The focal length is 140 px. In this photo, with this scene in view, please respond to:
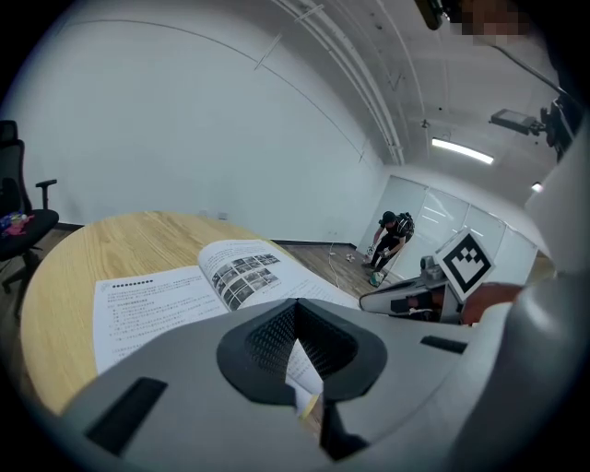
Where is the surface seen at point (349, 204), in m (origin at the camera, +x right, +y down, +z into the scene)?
(1.243, -0.685, 3.025)

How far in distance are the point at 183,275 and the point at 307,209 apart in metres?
2.210

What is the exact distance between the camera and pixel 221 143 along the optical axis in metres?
1.158

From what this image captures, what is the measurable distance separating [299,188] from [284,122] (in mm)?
918

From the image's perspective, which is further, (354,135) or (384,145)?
(384,145)

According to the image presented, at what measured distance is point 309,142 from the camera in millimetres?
1746

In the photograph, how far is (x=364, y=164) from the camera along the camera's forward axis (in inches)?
109.29

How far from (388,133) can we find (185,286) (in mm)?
3549

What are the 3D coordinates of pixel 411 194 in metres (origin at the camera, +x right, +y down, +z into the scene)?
(3.043, -1.053, 2.960)

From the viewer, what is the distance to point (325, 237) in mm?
3006

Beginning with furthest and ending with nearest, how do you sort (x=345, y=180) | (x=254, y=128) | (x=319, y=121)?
(x=345, y=180), (x=319, y=121), (x=254, y=128)

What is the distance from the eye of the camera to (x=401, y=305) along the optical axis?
145 mm

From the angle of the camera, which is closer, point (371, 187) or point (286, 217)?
point (286, 217)

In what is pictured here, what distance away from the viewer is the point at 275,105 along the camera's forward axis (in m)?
1.249

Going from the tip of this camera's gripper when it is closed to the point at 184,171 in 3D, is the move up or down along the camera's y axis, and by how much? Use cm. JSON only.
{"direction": "up", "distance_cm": 66.2}

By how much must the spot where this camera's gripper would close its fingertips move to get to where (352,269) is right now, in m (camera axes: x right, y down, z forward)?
(1.069, 0.615, 2.362)

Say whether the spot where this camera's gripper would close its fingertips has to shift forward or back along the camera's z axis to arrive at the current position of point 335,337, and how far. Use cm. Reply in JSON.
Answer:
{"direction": "back", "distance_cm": 4.4}

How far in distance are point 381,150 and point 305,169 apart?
8.848 feet

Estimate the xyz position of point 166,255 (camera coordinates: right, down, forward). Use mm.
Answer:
(-255, 43, 217)

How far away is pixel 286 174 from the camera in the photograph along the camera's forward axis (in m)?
1.779

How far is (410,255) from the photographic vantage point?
2952mm

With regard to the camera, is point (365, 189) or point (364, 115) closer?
point (364, 115)

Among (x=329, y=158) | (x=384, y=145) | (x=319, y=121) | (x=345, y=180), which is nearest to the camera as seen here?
(x=319, y=121)

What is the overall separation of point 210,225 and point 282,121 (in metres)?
1.647

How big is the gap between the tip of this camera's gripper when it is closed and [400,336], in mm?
74

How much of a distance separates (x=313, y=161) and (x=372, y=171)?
2123 millimetres

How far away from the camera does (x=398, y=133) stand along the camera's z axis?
2.578 m
